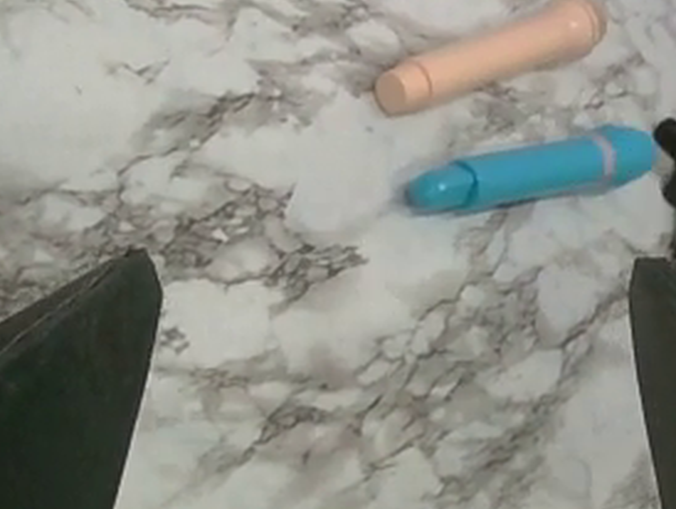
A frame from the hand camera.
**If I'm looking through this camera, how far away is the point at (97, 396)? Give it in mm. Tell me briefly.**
Measured from the camera, the point at (97, 396) is 130 mm away.

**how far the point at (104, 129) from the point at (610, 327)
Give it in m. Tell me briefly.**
The point at (104, 129) and the point at (610, 327) are 0.38 m apart.

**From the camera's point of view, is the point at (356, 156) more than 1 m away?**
no

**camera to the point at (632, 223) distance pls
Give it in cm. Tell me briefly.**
Measured from the camera, the point at (632, 223) is 71 cm away.

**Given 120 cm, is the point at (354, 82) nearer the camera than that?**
yes

